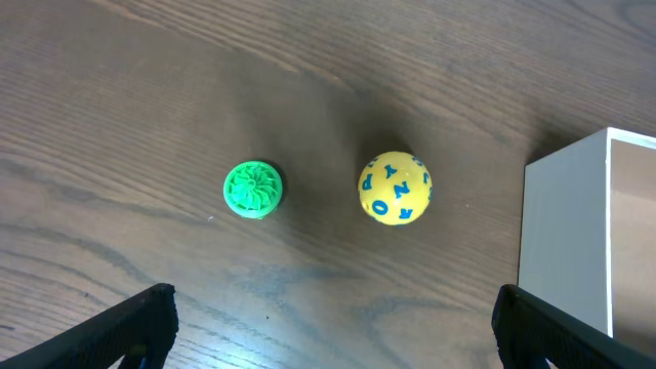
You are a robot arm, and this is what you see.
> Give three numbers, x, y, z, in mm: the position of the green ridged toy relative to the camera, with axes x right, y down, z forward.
(-68, -3, 295)
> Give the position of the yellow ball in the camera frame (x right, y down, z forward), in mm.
(52, 1, 269)
